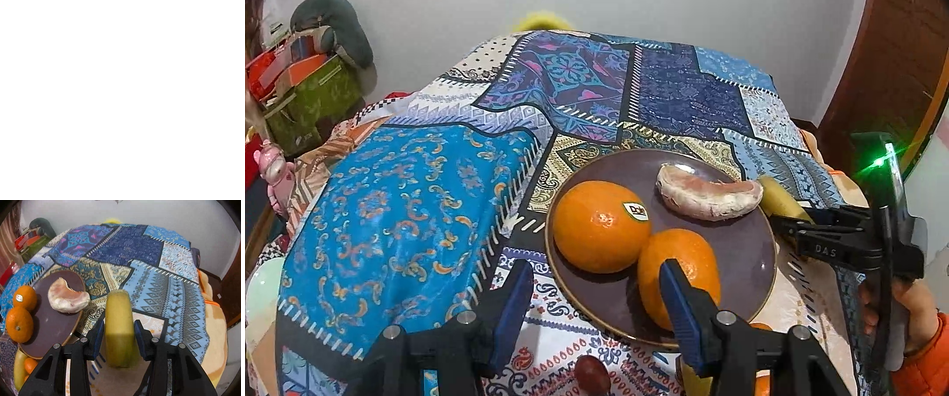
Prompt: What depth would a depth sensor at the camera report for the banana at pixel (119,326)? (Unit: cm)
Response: 9.6

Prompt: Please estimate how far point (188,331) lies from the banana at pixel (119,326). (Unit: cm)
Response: 11.3

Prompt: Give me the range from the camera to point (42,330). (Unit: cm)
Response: 11.8

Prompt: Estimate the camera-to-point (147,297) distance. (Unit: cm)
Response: 15.7

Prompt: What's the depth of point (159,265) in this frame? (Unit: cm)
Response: 21.3

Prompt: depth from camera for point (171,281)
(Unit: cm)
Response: 17.8

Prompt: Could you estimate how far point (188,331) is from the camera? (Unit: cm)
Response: 11.0

